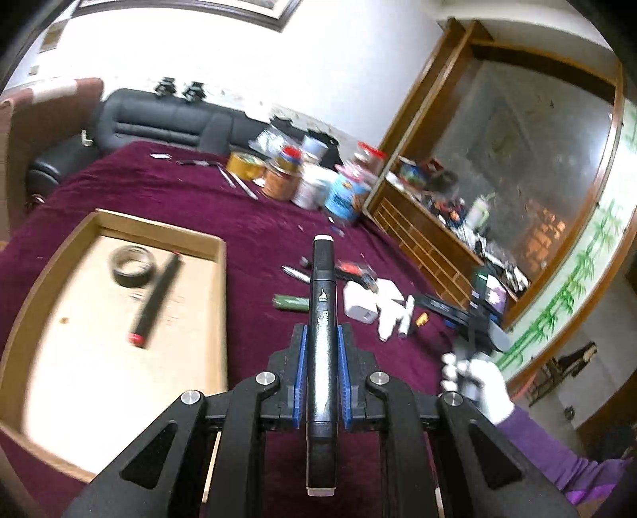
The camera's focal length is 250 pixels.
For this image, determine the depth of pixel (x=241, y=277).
33 cm
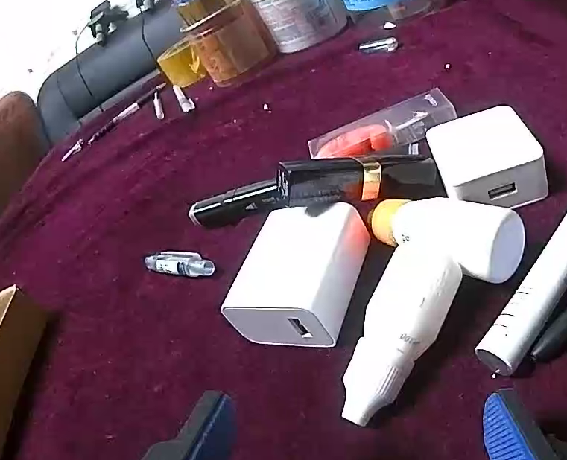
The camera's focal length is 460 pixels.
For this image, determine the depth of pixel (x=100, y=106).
157 cm
